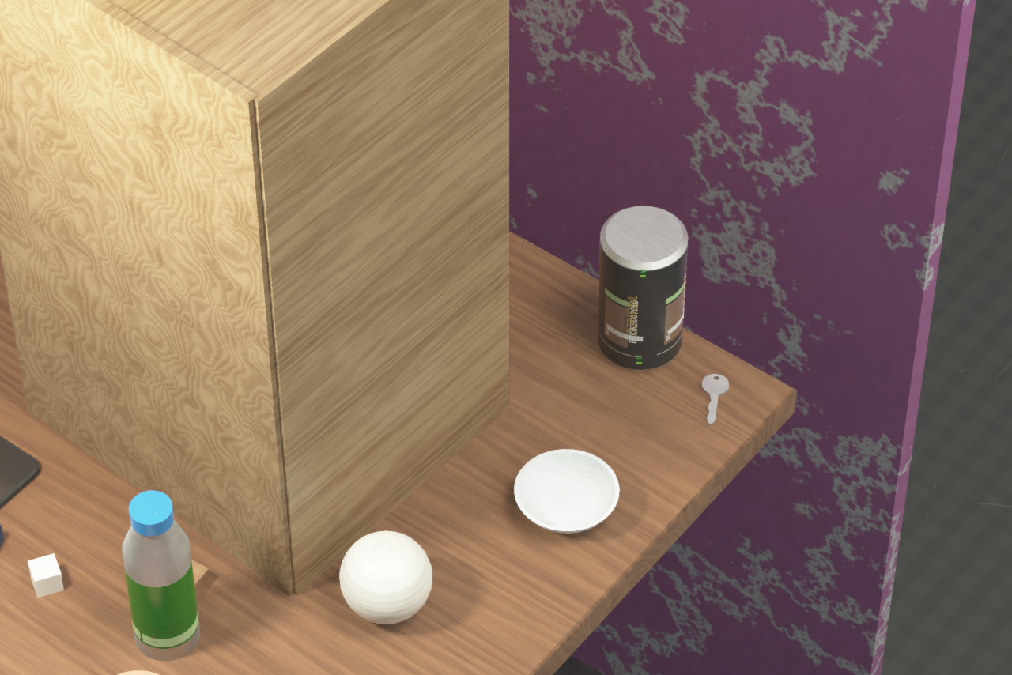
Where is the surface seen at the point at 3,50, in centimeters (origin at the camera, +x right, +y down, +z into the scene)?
(-33.5, -19.1, 221.7)

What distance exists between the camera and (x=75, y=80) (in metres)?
2.174

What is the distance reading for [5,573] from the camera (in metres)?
2.433

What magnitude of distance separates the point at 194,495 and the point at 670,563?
823 millimetres

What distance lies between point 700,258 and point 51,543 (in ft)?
2.155

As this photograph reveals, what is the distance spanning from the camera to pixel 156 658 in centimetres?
237.9

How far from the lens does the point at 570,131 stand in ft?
9.259

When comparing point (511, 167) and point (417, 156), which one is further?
point (511, 167)

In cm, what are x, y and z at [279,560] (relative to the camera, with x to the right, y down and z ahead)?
(-16.3, 16.1, 239.4)

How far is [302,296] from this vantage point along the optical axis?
7.237 ft

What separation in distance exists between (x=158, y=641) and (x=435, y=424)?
0.864ft

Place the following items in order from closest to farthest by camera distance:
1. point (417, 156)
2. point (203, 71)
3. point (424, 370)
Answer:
point (203, 71)
point (417, 156)
point (424, 370)

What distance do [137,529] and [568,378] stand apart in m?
0.418

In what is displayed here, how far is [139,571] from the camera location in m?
2.305

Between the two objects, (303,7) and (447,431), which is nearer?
(303,7)

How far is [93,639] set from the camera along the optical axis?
239.3 centimetres

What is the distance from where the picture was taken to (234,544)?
242.9 centimetres
